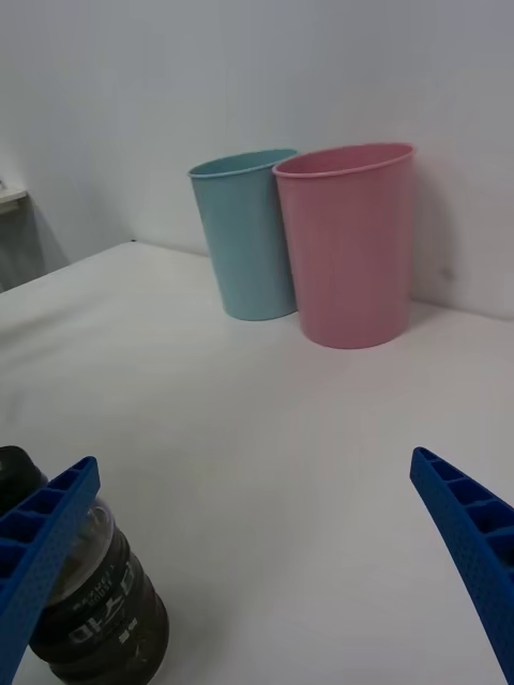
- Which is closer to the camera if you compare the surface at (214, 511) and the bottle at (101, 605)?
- The bottle at (101, 605) is nearer the lens.
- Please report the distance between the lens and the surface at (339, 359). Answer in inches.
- 21.1in, roughly.
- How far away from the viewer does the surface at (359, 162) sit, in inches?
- Around 21.5in.
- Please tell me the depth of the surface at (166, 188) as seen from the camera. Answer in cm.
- 94.3cm, roughly.
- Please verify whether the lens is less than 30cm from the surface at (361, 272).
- No
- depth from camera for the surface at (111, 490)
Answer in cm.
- Depth: 41.1cm.
